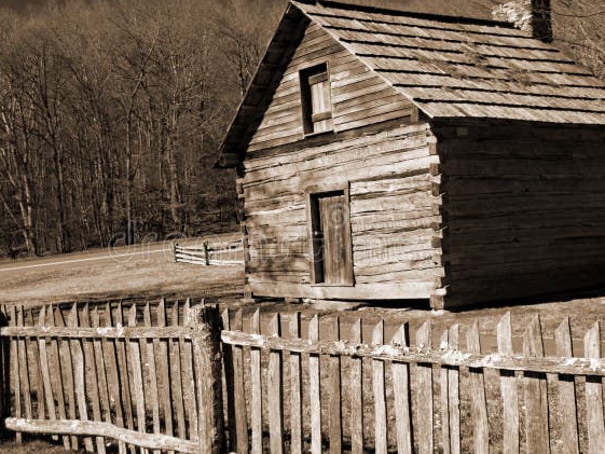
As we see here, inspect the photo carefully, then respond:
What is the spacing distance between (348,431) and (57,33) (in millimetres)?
41049

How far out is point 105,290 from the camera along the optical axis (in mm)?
22777

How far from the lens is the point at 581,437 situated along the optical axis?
267 inches

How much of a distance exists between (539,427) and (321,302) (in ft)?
44.3

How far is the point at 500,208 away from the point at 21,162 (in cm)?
3193

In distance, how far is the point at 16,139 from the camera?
4184 cm

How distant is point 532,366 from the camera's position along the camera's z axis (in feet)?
13.5

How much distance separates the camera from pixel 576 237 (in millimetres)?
17602

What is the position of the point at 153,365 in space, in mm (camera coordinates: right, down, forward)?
(-1257, 1166, 6214)

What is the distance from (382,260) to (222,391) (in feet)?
34.7

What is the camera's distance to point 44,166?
48.0m

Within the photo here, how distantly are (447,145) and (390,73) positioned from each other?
1.87 metres

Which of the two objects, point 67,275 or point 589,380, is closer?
point 589,380

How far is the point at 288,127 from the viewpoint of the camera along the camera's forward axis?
18.1m

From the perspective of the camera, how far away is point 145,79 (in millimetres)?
46677

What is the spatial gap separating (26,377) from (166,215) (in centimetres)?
3951

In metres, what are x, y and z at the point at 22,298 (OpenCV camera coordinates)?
(-8.49, 2.16, 22.13)

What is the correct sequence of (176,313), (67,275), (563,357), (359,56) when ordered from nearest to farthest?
(563,357), (176,313), (359,56), (67,275)

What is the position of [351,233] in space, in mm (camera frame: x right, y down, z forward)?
(1090, 146, 16796)

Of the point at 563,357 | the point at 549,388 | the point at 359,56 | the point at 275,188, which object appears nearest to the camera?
the point at 563,357

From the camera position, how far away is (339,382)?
5.14 metres

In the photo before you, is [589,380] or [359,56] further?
[359,56]

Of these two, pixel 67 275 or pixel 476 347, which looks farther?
pixel 67 275
